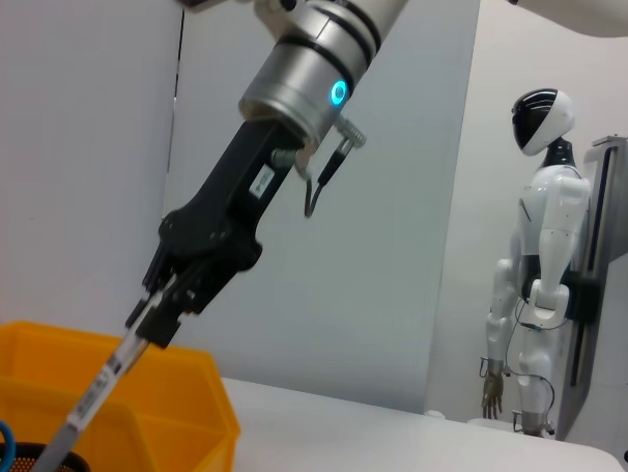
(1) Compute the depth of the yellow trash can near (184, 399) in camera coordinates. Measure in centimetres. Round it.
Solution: Around 52 cm.
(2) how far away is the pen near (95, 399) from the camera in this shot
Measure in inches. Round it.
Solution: Around 14 in.
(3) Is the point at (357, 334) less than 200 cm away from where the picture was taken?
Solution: Yes.
